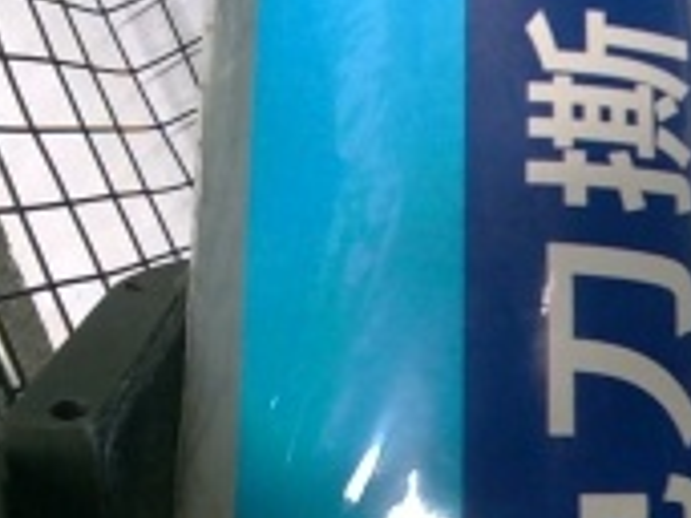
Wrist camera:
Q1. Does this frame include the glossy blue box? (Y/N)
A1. Y.

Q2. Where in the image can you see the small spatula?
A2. No small spatula in this image.

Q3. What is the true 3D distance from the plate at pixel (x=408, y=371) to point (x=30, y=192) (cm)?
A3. Plate not visible.

